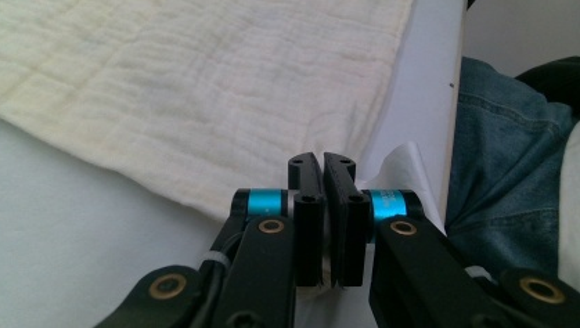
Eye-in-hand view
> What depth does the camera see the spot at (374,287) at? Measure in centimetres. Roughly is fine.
approx. 8 centimetres
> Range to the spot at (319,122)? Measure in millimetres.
approx. 146 millimetres
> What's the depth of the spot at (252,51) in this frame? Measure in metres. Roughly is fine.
approx. 0.16 metres
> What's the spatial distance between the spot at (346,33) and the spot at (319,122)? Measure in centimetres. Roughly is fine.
approx. 7 centimetres
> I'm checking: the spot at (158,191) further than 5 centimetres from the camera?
yes
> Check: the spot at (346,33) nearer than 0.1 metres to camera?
no
